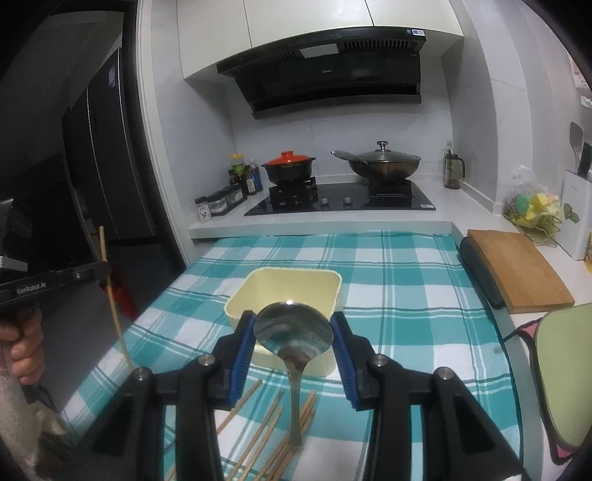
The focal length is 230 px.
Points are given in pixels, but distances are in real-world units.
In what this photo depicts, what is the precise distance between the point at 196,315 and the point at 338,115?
1128 millimetres

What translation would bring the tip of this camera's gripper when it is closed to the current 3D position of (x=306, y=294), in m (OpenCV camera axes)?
(0.023, 0.031, 0.271)

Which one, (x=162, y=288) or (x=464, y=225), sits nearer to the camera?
(x=464, y=225)

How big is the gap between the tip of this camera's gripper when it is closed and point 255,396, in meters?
0.265

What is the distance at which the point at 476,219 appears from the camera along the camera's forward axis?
1.864 feet

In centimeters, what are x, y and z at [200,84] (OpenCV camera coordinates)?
(-48.3, -89.9, 87.0)

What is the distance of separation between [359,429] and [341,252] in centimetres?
48.5

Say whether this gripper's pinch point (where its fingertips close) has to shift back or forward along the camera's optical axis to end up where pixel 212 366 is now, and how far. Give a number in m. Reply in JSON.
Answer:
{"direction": "back", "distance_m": 0.056}

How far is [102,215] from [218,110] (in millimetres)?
982

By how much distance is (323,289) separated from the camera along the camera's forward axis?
1.241ft

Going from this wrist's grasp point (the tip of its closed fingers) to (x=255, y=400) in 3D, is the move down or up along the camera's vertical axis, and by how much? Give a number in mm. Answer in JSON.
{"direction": "down", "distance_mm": 190}

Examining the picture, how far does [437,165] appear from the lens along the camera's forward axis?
977mm

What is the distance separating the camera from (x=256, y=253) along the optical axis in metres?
0.732

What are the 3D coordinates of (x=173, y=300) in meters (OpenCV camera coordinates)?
(-0.336, 0.126, 0.573)

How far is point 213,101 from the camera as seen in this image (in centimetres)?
99.7

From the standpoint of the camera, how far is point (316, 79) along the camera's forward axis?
0.814 m

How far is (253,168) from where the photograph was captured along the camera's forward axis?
4.016 feet

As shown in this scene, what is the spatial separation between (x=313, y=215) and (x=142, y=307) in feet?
4.946

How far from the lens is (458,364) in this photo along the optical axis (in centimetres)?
26.9

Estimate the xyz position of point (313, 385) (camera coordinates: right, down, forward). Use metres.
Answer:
(0.034, 0.202, 0.314)

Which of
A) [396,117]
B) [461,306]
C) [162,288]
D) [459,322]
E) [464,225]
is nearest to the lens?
[459,322]

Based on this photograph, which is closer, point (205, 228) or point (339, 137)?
point (205, 228)

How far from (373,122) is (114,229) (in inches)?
63.78

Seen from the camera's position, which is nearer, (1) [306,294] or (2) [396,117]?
(1) [306,294]

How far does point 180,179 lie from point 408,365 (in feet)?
3.327

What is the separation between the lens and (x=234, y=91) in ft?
3.531

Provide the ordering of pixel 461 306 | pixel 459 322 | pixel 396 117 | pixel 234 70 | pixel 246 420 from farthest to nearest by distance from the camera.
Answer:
pixel 396 117, pixel 234 70, pixel 461 306, pixel 459 322, pixel 246 420
